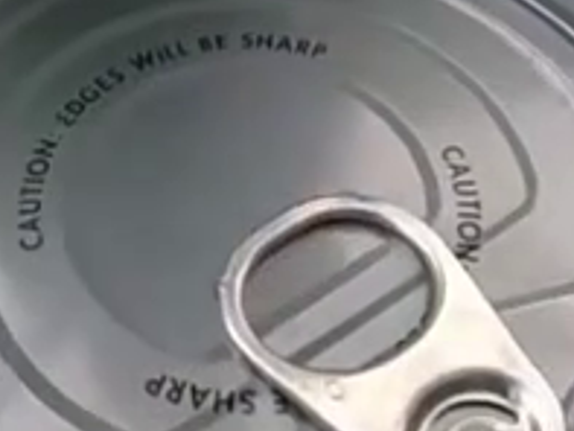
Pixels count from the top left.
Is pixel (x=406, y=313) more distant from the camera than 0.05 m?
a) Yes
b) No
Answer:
a
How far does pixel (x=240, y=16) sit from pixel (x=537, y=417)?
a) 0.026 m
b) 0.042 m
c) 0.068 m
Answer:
b
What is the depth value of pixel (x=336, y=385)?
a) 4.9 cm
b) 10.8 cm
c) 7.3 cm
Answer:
c
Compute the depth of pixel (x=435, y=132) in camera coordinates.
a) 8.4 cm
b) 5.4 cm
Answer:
a
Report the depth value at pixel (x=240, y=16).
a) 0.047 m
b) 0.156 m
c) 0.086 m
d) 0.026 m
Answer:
c
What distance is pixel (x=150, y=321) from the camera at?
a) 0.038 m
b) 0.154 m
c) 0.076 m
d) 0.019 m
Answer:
c
